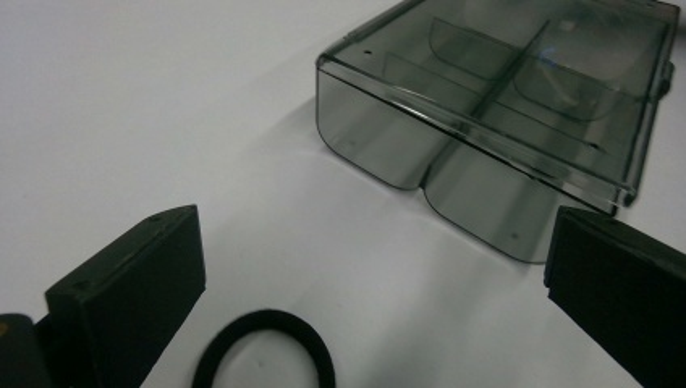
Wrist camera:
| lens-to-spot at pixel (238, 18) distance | 0.264 m |
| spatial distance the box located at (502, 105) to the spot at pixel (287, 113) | 0.130 m |
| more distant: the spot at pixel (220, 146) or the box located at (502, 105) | the box located at (502, 105) |
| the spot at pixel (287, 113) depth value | 0.201 m |
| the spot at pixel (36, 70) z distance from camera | 0.206 m |
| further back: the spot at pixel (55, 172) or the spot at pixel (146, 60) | the spot at pixel (146, 60) |
